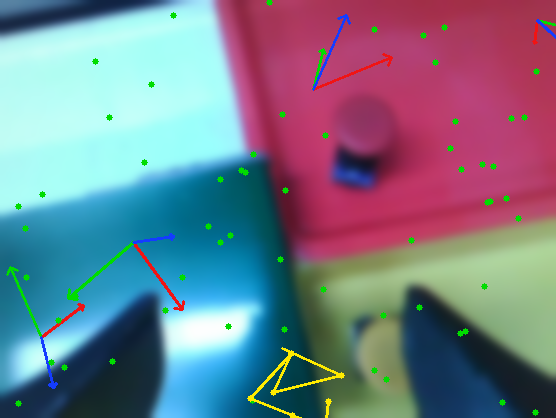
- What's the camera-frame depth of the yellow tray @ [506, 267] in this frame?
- approx. 0.328m
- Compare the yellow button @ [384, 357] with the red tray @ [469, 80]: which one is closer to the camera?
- the yellow button
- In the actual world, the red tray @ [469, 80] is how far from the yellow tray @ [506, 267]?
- approx. 0.149m
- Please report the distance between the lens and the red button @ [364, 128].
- approx. 0.277m
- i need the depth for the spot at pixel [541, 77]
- approx. 0.363m
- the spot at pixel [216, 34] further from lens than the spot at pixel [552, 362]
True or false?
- true
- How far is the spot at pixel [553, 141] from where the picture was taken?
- approx. 0.350m
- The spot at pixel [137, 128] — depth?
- approx. 0.368m
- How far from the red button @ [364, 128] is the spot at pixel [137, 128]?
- approx. 0.189m
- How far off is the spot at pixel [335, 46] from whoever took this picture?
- approx. 0.378m
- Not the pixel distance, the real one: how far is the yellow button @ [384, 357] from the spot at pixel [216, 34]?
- approx. 0.286m
